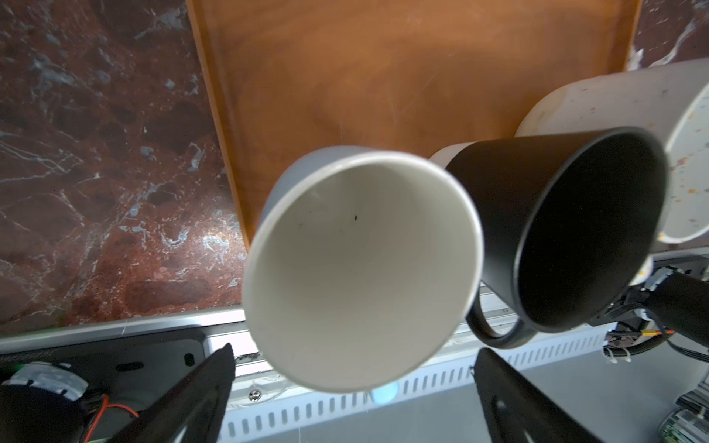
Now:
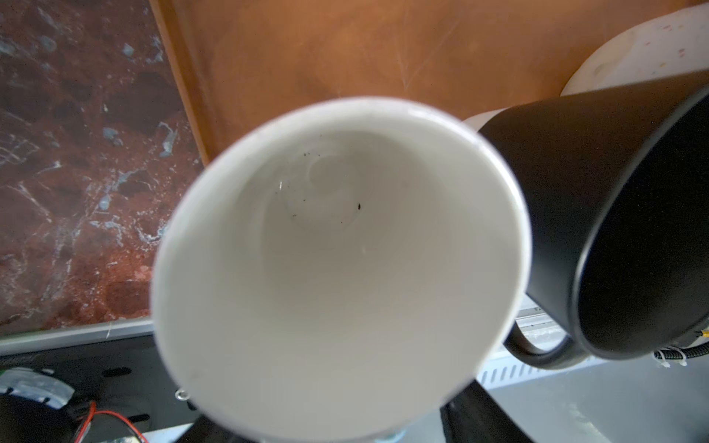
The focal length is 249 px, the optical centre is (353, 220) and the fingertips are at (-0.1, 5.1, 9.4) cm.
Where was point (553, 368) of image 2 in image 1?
[510, 347]
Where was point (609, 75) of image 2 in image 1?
[548, 121]
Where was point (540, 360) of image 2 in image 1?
[499, 341]
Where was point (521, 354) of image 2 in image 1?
[486, 338]
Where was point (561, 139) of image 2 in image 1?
[505, 173]
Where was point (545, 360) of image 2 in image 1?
[503, 341]
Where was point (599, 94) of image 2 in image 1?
[531, 142]
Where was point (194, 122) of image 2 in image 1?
[224, 145]
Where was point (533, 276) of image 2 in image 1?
[489, 269]
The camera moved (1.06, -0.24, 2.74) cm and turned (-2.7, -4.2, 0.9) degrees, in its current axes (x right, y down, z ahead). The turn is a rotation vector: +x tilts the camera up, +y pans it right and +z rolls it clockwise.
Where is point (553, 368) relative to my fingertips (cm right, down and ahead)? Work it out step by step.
Same point in image 1: (510, 347)
Lens distortion: small
With the camera's turn undone = (510, 347) rotated by (2.7, 4.2, -0.9) degrees = (535, 336)
Disparity in y = 336 - 368 = -32 px
Pixels from centre = 336 - 220 = 116 px
Depth = (focal length × move down - pixels from centre × move ahead) / disparity = (249 × (-0.24) - 116 × 2.74) / (-32) = (-59.76 - 317.84) / (-32) = -377.6 / (-32) = 11.8 cm
Right of the camera ≈ 9.5 cm
Down from the camera ≈ 6.6 cm
Offset = (right, down, depth) - fingertips = (9.5, 6.6, 11.8) - (-0.1, 5.1, 9.4) = (9.6, 1.5, 2.4) cm
Is that point where the fingertips would close? no
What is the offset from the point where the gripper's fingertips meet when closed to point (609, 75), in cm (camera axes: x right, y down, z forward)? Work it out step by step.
Same point in image 1: (548, 121)
Lens distortion: small
With the camera's turn undone = (548, 121) rotated by (2.7, 4.2, -0.9) degrees = (582, 97)
Disparity in x = 582 - 609 = -27 px
Pixels from centre = 582 - 353 = 229 px
Depth = (focal length × move right - pixels from centre × move ahead) / disparity = (249 × 1.06 - 229 × 2.74) / (-27) = (263.94 - 627.46) / (-27) = -363.52 / (-27) = 13.5 cm
Right of the camera ≈ 13.9 cm
Down from the camera ≈ -7.4 cm
Offset = (right, down, depth) - fingertips = (13.9, -7.4, 13.5) - (-0.1, 5.1, 9.4) = (14.0, -12.5, 4.1) cm
Is that point where the fingertips would close? no
